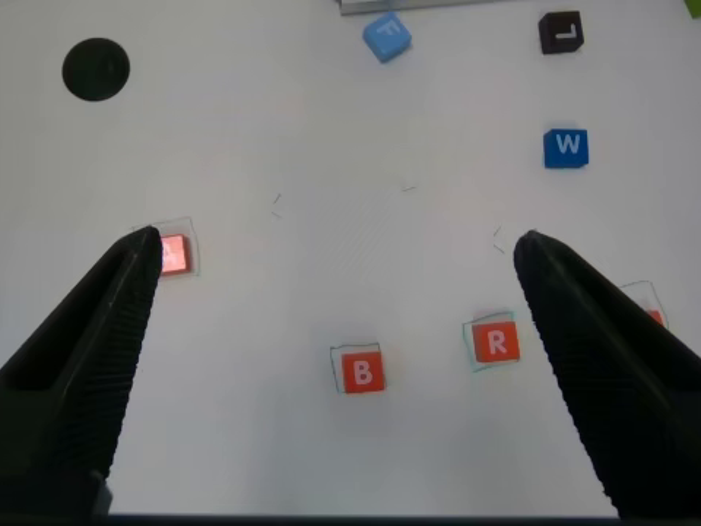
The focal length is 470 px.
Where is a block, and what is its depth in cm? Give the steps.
Pixel: (386, 35)
Edges: (370, 49), (402, 25)
Span in the image = √((402 − 370)² + (49 − 25)²) = 40 px
Physical span ≈ 3.2 cm
Depth = focal length × physical span ÷ span in the image = 470 × 3.2 ÷ 40 = 37.6 cm
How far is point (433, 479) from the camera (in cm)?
36.7
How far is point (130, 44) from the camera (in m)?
0.410
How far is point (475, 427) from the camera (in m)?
0.372
